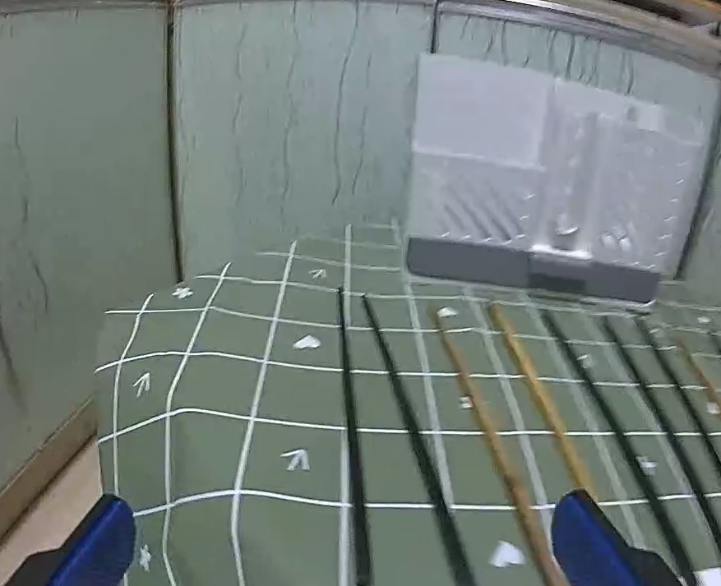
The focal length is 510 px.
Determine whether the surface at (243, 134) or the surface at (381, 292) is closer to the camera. The surface at (381, 292)
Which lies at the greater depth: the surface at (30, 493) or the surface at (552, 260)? The surface at (30, 493)
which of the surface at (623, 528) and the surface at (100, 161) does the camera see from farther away The surface at (100, 161)
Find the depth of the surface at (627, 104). 40.4 centimeters
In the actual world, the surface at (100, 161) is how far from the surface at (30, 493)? 53.6 centimeters
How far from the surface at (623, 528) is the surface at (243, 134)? 80.1 centimeters
